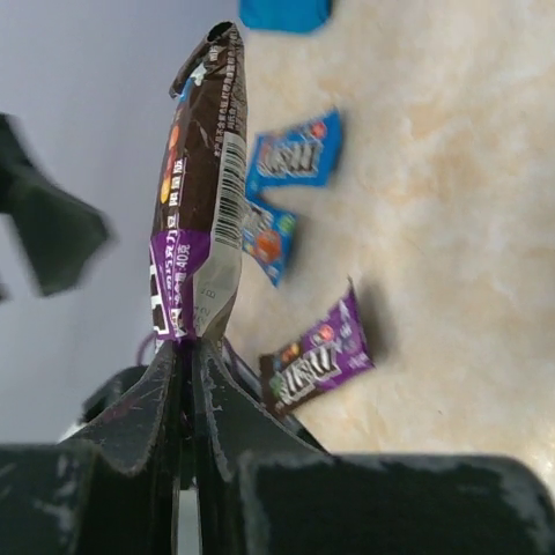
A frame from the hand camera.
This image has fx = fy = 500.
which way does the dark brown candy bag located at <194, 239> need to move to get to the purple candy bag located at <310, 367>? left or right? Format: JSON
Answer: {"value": "right"}
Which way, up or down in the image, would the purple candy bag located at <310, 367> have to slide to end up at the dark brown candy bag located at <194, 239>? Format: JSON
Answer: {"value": "up"}
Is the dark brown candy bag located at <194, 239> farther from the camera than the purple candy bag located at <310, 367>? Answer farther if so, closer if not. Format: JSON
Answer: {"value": "closer"}
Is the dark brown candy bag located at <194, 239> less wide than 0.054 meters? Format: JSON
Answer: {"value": true}
